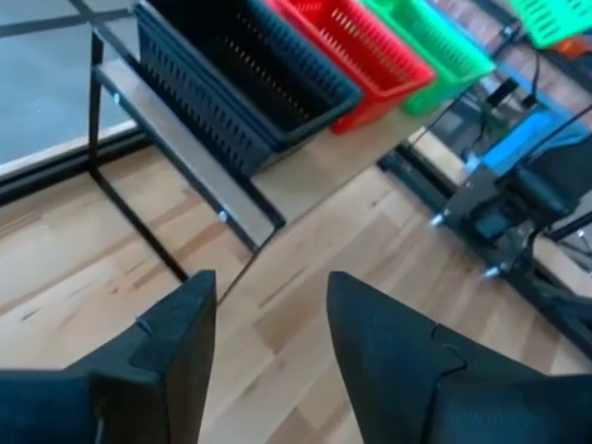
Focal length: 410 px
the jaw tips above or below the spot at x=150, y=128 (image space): below
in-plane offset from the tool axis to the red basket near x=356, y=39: 109mm to the right and 87mm up
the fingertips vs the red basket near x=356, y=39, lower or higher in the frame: lower
